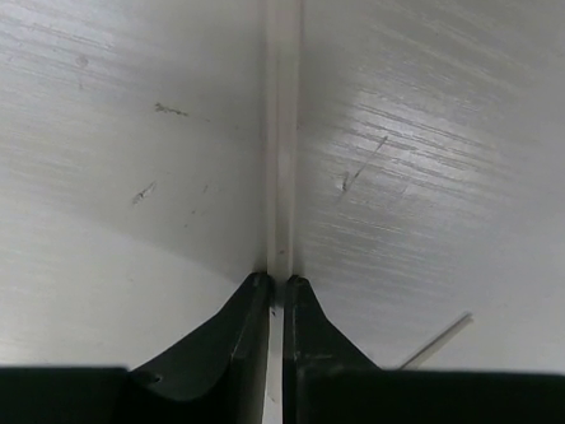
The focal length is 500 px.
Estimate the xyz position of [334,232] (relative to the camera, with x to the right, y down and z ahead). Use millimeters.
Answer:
(14, 6, 135)

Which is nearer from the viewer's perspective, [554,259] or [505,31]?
[505,31]

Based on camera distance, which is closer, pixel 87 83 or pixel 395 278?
pixel 87 83

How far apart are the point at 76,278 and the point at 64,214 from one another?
0.025 metres

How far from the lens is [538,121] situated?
113mm

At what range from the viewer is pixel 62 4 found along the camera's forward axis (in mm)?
92

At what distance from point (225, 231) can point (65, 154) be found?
43 mm

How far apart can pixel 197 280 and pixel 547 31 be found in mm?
107

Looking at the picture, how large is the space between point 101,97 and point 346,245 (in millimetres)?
72

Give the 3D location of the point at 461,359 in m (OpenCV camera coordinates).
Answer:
(0.067, 0.055, 0.182)

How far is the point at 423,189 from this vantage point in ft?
0.411

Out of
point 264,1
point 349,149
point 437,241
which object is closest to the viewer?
point 264,1

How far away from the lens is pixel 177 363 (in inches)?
3.14

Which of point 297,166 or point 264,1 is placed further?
point 297,166

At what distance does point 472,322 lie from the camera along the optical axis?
0.167m

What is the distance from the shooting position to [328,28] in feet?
0.319

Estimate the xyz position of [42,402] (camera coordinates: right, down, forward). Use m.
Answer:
(-0.016, 0.013, 0.033)

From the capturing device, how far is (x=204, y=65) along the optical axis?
0.101m

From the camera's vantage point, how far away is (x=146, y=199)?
0.124 m

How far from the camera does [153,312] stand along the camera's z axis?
0.155m

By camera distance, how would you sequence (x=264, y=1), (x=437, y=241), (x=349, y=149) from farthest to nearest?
(x=437, y=241)
(x=349, y=149)
(x=264, y=1)

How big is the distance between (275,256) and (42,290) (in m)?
0.069

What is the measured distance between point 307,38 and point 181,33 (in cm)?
2.4
